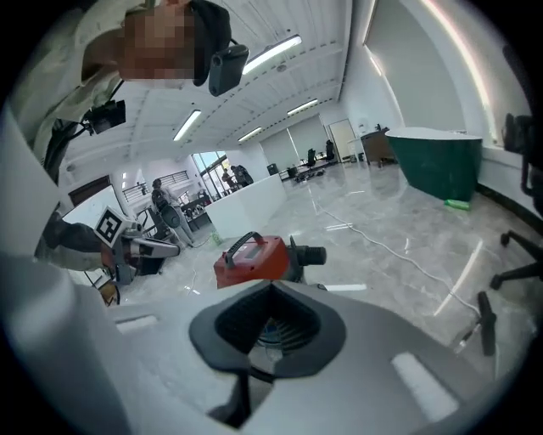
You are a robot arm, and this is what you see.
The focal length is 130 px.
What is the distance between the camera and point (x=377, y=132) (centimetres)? Approximately 200.7 cm.
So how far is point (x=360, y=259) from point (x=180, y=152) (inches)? It comes to 215.4 in.
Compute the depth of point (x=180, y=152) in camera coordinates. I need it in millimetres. 3674 mm or so.
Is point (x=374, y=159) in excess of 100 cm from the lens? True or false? true
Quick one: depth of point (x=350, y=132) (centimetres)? It's roughly 451.5 cm from the lens.
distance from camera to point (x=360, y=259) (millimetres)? Its depth is about 652 mm.
